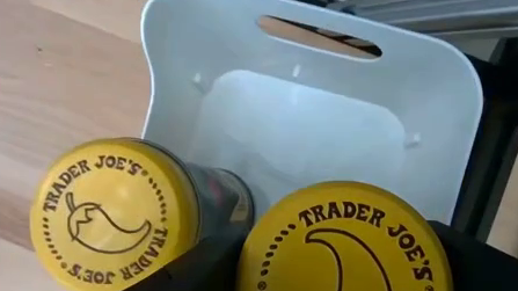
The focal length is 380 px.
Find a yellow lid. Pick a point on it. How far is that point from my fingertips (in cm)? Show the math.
Where the fingertips would meet: pixel (335, 243), depth ≈ 11.0 cm
Yellow lid: pixel (345, 282), depth ≈ 8.0 cm
Forward = object depth − fingertip depth = 8.0 − 11.0 = -3.0 cm
Right of the fingertips ≈ 0.0 cm
Down from the fingertips ≈ 0.3 cm
Straight-line distance = √(forward² + right² + down²) = √((-3.0)² + 0.0² + 0.3²) = 3.0 cm
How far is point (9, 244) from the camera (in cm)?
22.3
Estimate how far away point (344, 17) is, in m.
0.151
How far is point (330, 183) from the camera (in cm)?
8.8
